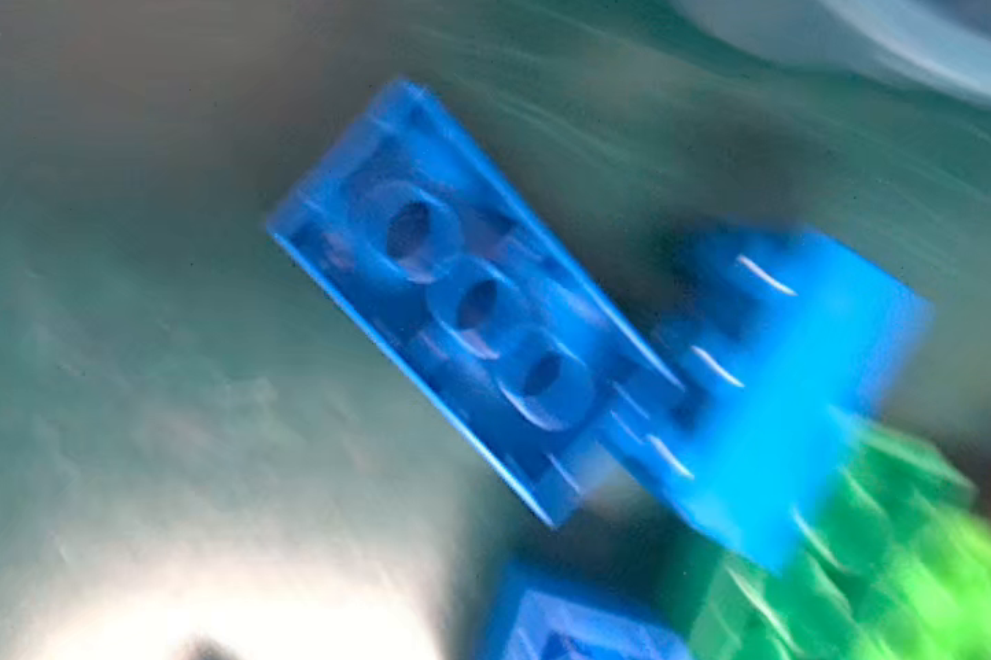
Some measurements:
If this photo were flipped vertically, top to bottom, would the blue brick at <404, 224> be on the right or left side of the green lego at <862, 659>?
Left
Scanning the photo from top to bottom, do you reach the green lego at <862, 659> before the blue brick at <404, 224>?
No
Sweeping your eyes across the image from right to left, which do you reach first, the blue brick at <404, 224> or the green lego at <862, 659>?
The green lego
